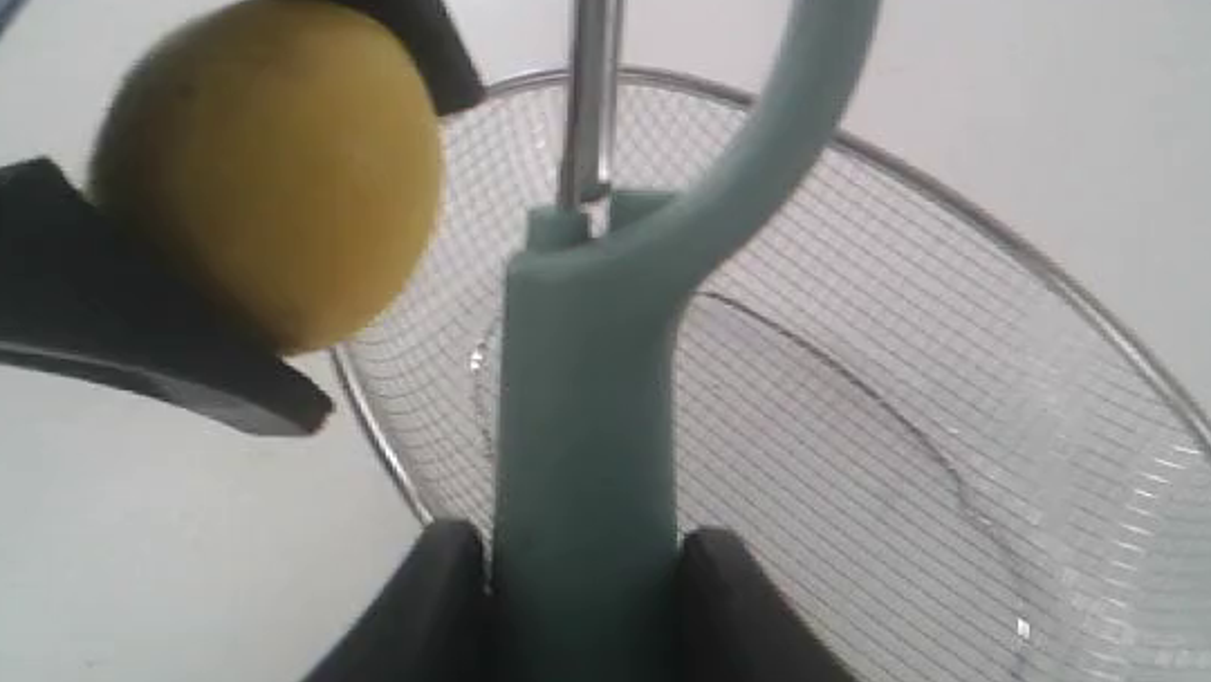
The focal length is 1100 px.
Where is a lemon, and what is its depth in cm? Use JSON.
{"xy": [270, 144], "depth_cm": 16.5}
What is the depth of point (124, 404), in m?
0.378
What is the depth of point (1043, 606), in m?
0.364
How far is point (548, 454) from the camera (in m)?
0.106
